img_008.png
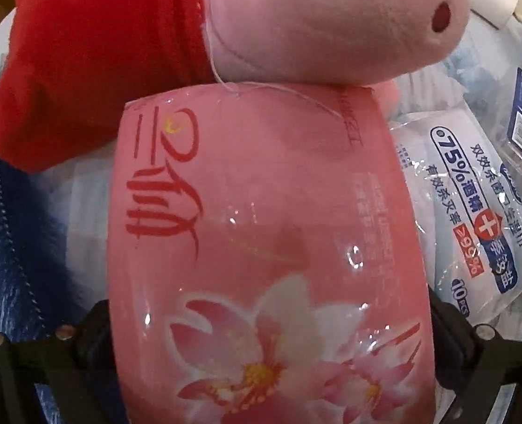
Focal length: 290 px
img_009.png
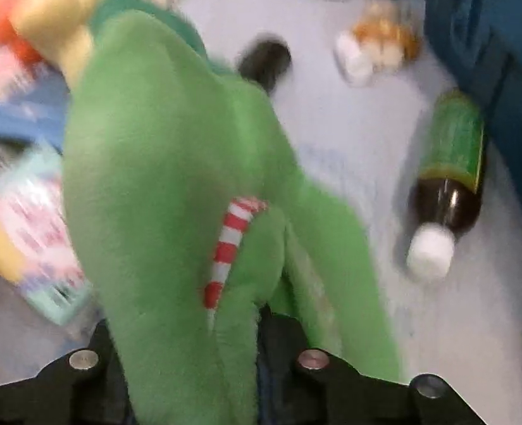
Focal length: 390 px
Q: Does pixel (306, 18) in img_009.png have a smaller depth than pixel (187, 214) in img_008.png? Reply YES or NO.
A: NO
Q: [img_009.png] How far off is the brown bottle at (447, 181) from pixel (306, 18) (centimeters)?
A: 29 cm
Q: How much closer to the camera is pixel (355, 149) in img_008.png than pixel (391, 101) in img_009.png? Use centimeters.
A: 26 cm
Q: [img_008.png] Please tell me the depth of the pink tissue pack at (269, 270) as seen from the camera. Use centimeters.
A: 6 cm
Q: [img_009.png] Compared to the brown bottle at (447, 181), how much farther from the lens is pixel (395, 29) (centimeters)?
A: 14 cm
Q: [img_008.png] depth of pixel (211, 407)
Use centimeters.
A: 5 cm
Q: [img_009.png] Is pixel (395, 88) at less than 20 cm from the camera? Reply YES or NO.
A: NO
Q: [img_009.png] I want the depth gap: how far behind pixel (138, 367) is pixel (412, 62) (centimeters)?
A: 29 cm
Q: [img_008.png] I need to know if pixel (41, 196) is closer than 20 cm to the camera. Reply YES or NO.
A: YES
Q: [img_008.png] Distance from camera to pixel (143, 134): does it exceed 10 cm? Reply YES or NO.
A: NO
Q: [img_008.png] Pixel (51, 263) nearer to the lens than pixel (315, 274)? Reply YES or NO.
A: NO
